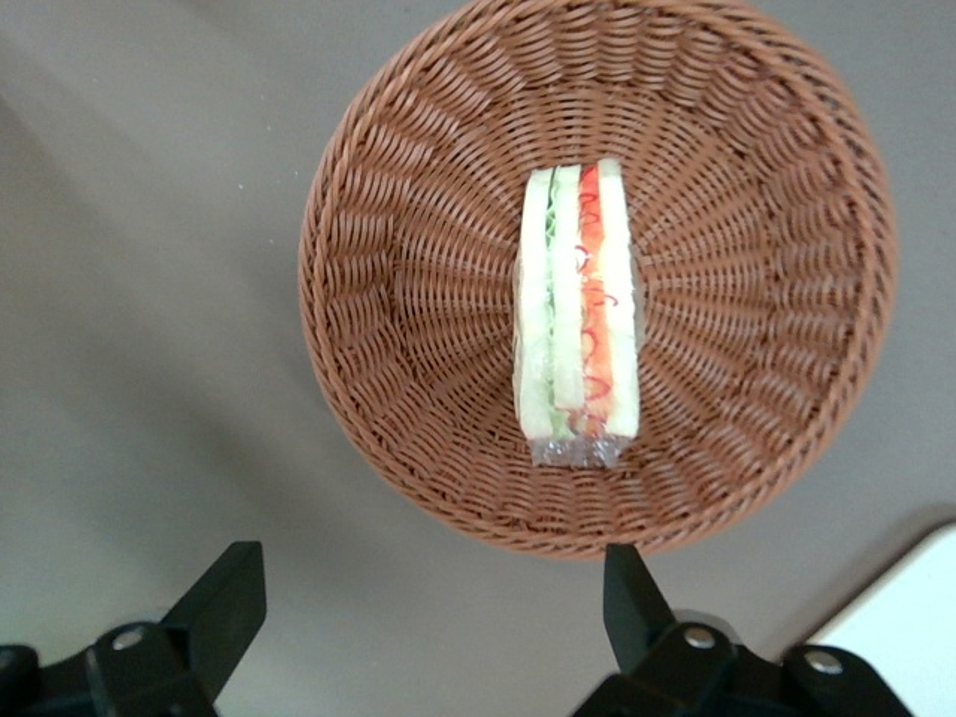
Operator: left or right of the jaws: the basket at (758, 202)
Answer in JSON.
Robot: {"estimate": "right"}
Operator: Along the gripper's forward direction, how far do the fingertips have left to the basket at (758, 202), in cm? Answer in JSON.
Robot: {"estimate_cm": 16.6}
